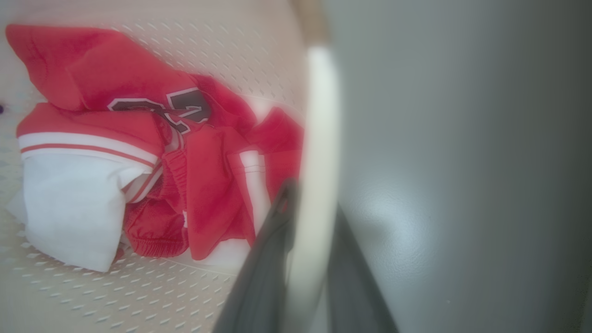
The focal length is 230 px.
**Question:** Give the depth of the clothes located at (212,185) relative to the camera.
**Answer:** 18.9 centimeters.

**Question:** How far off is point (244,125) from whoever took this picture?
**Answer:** 20.8 centimeters.

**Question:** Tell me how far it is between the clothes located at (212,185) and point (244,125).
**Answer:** 6.1 centimeters.

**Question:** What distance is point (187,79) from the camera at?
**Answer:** 18.5 centimeters.

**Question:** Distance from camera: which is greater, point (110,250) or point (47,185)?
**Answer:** Point (110,250).

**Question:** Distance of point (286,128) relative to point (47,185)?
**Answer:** 19.8 centimeters.

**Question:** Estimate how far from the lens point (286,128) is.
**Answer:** 20.9 centimeters.

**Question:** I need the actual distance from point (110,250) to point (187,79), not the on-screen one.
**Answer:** 16.4 centimeters.

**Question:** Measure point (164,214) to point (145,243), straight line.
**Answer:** 3.1 centimeters.

